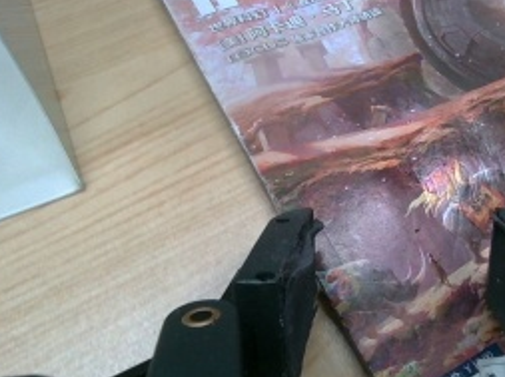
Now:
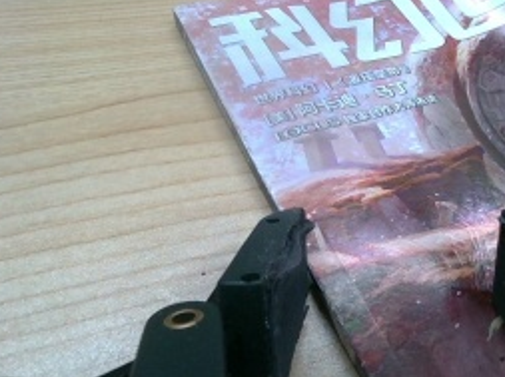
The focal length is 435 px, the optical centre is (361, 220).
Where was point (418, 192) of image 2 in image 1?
moved
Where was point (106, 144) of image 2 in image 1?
out of view
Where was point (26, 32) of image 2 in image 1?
out of view
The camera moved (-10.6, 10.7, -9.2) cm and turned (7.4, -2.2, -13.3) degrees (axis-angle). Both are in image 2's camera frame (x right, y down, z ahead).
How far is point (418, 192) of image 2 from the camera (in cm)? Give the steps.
Same point in image 1: it moved, so can't triangulate
Estimated depth ≈ 11.7 cm
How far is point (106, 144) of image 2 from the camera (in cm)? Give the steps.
Same point in image 1: out of view, so can't triangulate
Estimated depth ≈ 12.9 cm
